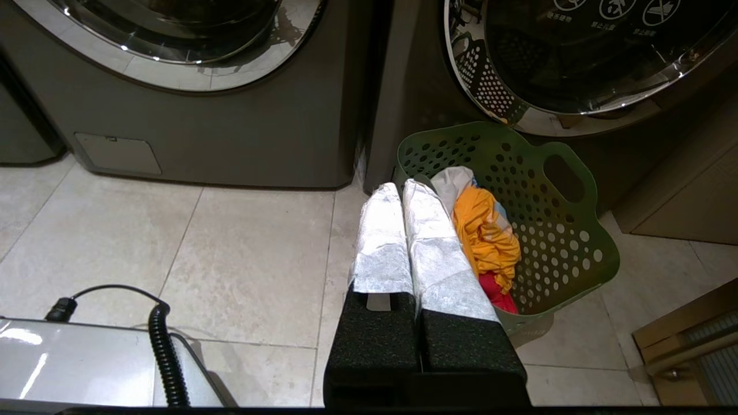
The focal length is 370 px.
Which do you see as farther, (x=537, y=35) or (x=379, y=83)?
(x=379, y=83)

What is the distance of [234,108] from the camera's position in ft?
2.419

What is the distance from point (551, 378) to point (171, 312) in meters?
0.787

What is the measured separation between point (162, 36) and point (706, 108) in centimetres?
105.1

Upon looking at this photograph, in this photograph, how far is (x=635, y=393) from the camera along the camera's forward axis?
0.774 m

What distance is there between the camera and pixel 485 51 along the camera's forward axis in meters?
0.621

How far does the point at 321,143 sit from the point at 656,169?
32.78 inches

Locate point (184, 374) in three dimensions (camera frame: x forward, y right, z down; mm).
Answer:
(453, -230, 204)

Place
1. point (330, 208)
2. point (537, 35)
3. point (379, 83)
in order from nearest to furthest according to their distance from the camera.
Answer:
1. point (537, 35)
2. point (379, 83)
3. point (330, 208)

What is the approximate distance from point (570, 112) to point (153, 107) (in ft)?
2.660

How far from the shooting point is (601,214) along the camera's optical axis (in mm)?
1008

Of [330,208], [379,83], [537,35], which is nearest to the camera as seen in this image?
[537,35]

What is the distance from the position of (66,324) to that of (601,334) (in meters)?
1.002

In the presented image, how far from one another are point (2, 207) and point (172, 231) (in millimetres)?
373

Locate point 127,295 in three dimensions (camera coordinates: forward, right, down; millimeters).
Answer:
(733, -486, 174)

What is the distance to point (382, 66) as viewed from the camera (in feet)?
2.273

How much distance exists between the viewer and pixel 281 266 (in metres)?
0.817

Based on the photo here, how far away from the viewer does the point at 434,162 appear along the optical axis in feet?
2.492

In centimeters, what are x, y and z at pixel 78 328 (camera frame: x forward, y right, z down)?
(46.5, -37.2, 15.2)

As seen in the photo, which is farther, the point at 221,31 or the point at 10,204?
the point at 10,204

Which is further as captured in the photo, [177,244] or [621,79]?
[177,244]

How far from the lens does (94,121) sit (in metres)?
0.749

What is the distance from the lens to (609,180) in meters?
0.888
